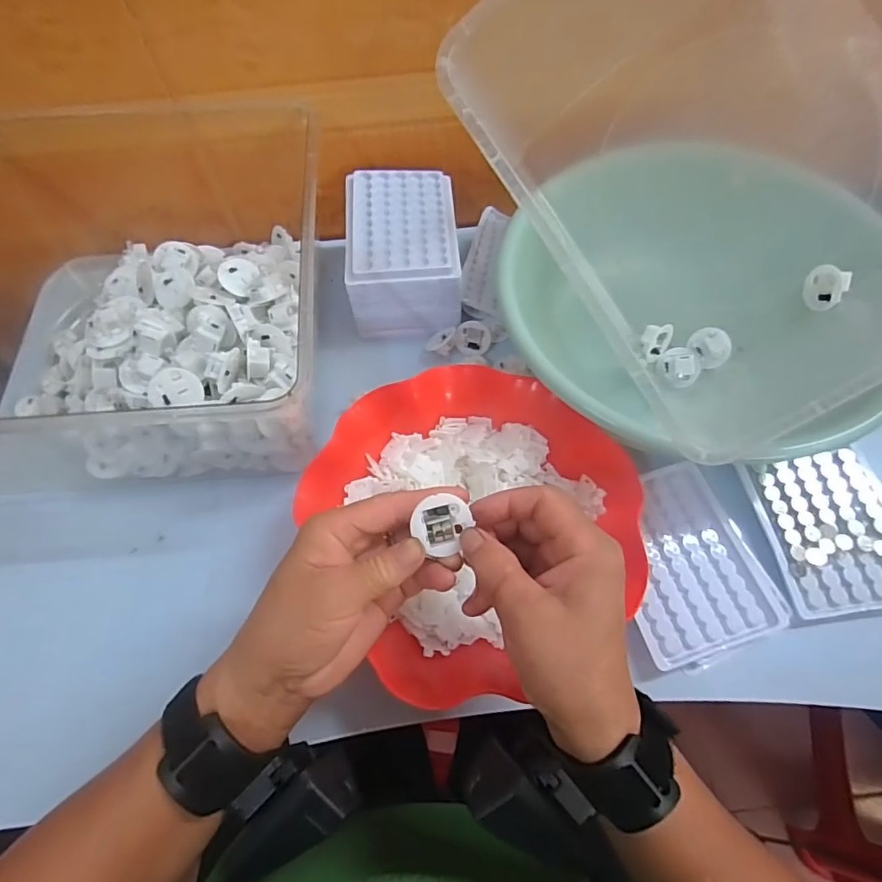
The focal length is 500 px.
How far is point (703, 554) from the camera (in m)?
0.360
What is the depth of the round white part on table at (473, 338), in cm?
46.2
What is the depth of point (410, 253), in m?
0.429
